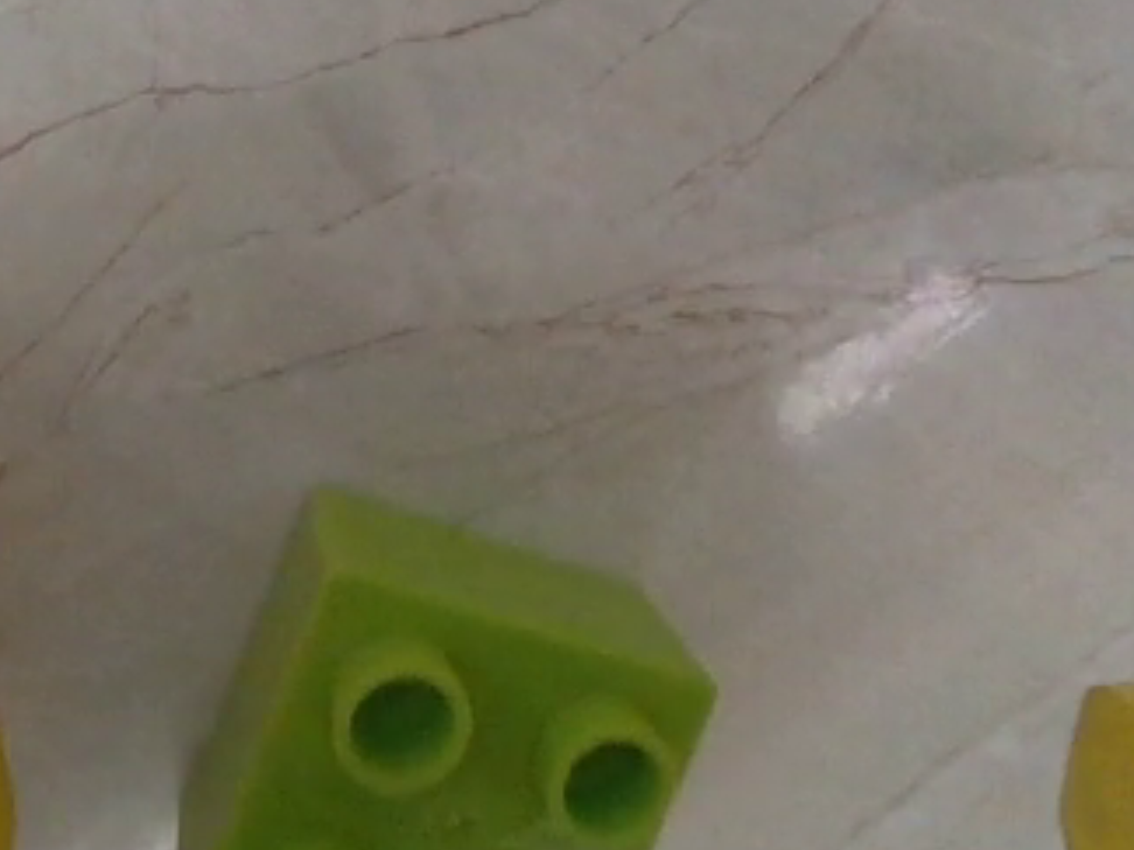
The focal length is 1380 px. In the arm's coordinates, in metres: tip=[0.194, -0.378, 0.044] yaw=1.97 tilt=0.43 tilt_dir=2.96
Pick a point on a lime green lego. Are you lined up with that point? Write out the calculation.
Lime green lego: at (460, 718)
Going straight down, the gripper lands at: (520, 737)
Error right in the picture ≈ -0.005 m
Error up in the picture ≈ 0.003 m
Picture right, in the arm's axes = (cos(yaw), sin(yaw)) = (cos(1.97), sin(1.97)) = (-0.389, 0.921)
Picture up, in the arm's axes = (-sin(yaw), cos(yaw)) = (-0.921, -0.389)
Move = error right × picture right + error up × picture up = -0.005 × (-0.389, 0.921) + 0.003 × (-0.921, -0.389) = (-0.001, -0.006) m
Goal = tip + move = (0.194, -0.378) + (-0.001, -0.006) = (0.193, -0.384) m
Distance to move = √((-0.001)² + (-0.006)²) = 0.006 m
Lined up (within 0.02 m)? 0.006 < 0.02, so yes
